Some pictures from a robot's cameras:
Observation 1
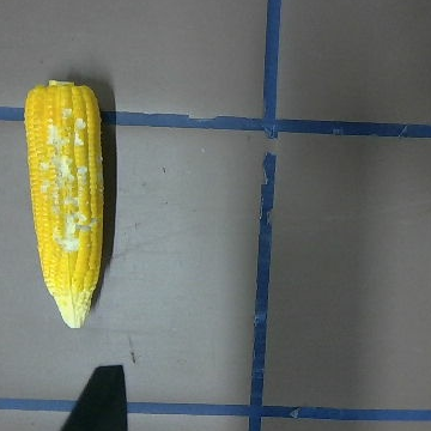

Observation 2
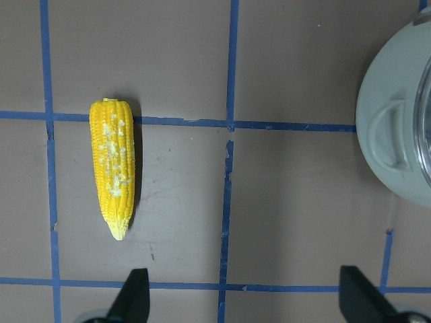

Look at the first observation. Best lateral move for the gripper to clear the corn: right.
